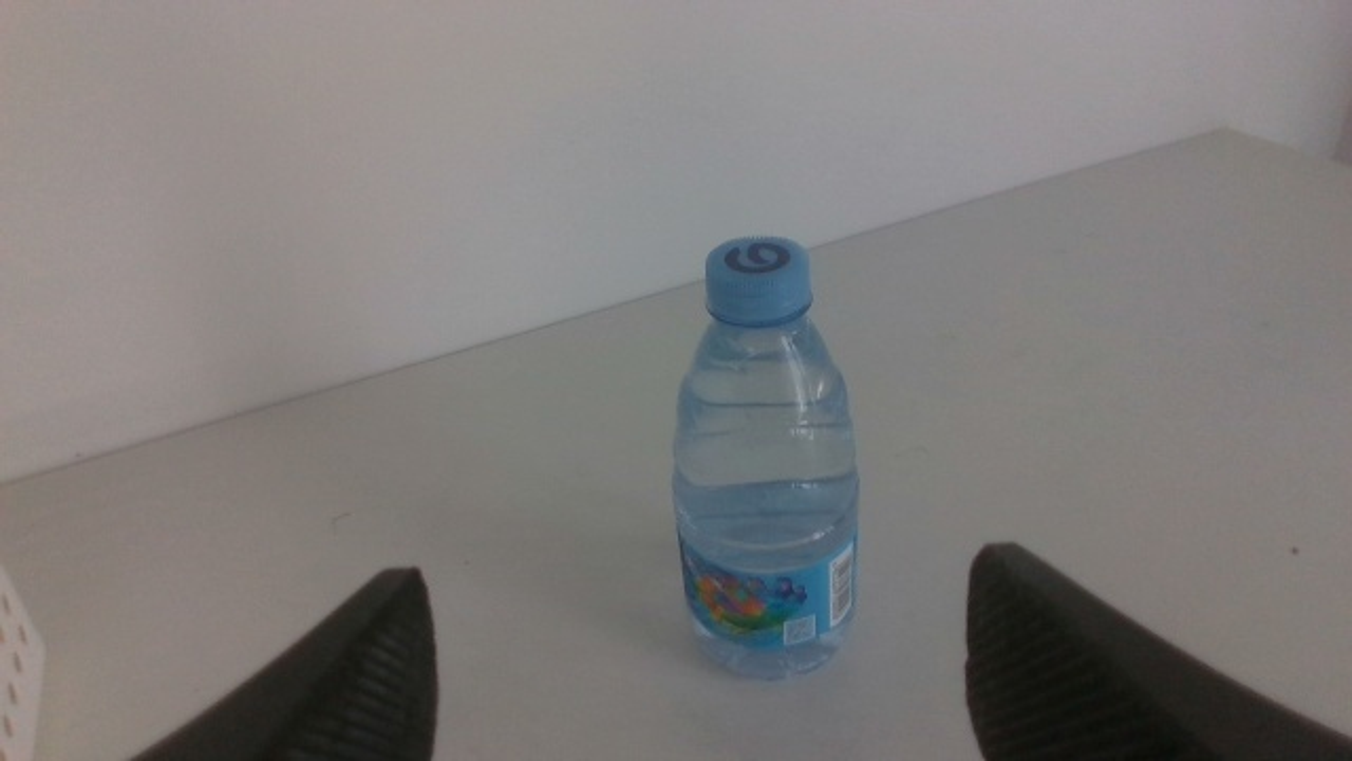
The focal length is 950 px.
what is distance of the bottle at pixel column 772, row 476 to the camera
Approx. 30.5 cm
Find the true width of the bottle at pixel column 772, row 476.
Approx. 6.3 cm
